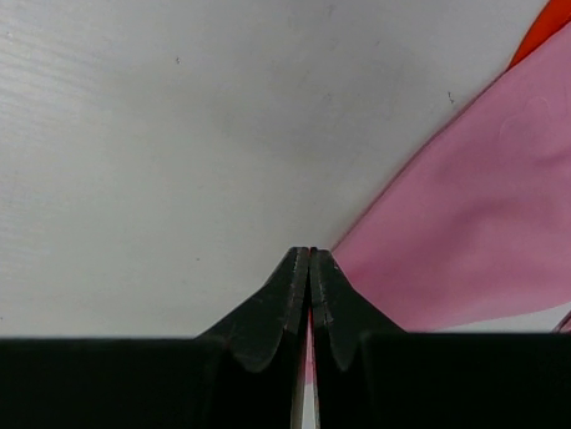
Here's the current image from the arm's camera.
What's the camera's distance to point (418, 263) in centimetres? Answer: 21.7
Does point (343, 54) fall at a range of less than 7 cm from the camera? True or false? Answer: False
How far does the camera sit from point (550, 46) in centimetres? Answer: 18.6
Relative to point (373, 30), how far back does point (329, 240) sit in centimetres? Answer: 5.3
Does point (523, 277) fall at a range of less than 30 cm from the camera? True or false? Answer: True
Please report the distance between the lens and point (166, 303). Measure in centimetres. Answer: 22.3
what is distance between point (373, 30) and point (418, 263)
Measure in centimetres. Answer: 10.3
